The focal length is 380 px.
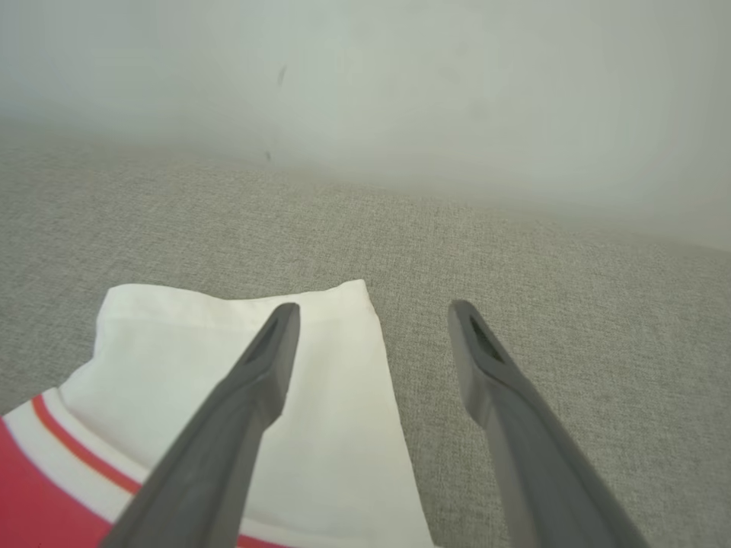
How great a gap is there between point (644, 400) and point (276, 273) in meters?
0.173

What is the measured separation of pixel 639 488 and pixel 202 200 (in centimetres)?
25.0

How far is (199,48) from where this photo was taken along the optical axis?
0.342 m

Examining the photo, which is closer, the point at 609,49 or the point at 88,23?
the point at 609,49

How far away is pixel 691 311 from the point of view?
17.4 centimetres

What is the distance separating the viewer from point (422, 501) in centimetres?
12.0

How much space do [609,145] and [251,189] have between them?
0.301m

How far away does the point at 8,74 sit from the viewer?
404 millimetres

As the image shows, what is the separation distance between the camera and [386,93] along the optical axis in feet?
1.093

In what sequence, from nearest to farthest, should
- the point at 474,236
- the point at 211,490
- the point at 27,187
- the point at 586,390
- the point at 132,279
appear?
1. the point at 211,490
2. the point at 586,390
3. the point at 132,279
4. the point at 474,236
5. the point at 27,187

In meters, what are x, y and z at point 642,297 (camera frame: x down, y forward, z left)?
(0.011, 0.179, -0.142)

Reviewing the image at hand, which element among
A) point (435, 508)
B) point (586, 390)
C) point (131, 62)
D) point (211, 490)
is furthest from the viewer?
point (131, 62)

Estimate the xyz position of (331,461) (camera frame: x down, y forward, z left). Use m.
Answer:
(0.070, 0.135, 0.013)

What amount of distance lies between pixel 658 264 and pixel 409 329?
0.151m

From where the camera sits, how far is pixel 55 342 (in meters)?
0.158

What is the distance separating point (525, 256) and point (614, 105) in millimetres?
197

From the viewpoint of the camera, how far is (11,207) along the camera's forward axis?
217 mm

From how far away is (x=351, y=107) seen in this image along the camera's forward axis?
1.147 ft

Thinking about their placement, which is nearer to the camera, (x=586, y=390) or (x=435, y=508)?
(x=435, y=508)

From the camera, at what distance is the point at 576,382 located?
5.80 inches

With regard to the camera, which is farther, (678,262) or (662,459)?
(678,262)

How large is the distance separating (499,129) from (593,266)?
0.608 ft

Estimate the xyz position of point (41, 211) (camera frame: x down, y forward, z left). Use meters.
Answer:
(-0.034, 0.214, 0.180)
